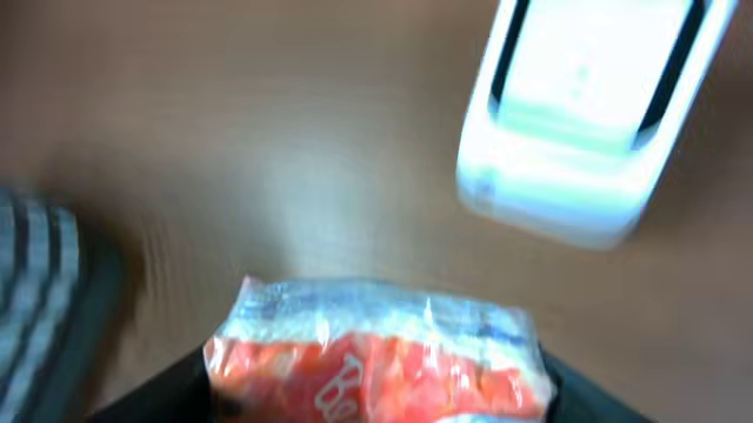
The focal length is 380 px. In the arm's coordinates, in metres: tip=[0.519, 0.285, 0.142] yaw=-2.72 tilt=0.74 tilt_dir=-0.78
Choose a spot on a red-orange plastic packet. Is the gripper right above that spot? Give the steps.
Red-orange plastic packet: at (377, 351)
Where the gripper would land: (372, 349)
Gap right in the image: about 0.010 m
Gap up in the image: about 0.003 m
Image right, in the arm's axes = (cos(yaw), sin(yaw)) = (cos(-2.72), sin(-2.72)) = (-0.912, -0.409)
Image up, in the arm's axes = (-sin(yaw), cos(yaw)) = (0.409, -0.912)
Move = gap right * image right + gap up * image up = 0.010 * (-0.912, -0.409) + 0.003 * (0.409, -0.912) = (-0.008, -0.007) m
Target = tip + move = (0.519, 0.285) + (-0.008, -0.007) = (0.511, 0.278) m
Length of the move = sqrt((-0.008)^2 + (-0.007)^2) = 0.011 m
Lined up (within 0.02 m)? 0.011 < 0.02, so yes
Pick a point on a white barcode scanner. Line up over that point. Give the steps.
White barcode scanner: at (588, 118)
Where the gripper would land: (372, 349)
Gap right in the image: about 0.073 m
Gap up in the image: about 0.092 m
Image right, in the arm's axes = (cos(yaw), sin(yaw)) = (cos(-2.72), sin(-2.72)) = (-0.912, -0.409)
Image up, in the arm's axes = (-sin(yaw), cos(yaw)) = (0.409, -0.912)
Move = gap right * image right + gap up * image up = 0.073 * (-0.912, -0.409) + 0.092 * (0.409, -0.912) = (-0.029, -0.114) m
Target = tip + move = (0.519, 0.285) + (-0.029, -0.114) = (0.490, 0.171) m
Length of the move = sqrt((-0.029)^2 + (-0.114)^2) = 0.118 m
Lined up before moving (within 0.02 m)? 0.118 >= 0.02, so no
